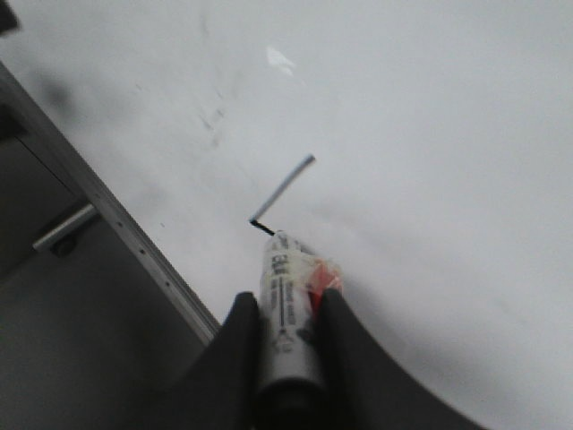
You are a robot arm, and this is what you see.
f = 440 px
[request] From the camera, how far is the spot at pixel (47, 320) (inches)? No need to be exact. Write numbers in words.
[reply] Fifty-one inches.
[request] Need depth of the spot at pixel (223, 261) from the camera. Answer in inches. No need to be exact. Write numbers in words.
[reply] Eleven inches.
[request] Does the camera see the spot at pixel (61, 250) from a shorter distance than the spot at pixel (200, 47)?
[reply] No.
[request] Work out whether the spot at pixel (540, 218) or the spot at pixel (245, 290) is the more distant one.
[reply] The spot at pixel (245, 290).
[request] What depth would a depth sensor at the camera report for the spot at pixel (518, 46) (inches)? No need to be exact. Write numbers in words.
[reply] Seven inches.
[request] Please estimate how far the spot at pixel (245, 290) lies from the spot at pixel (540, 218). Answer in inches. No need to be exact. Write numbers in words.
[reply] Six inches.
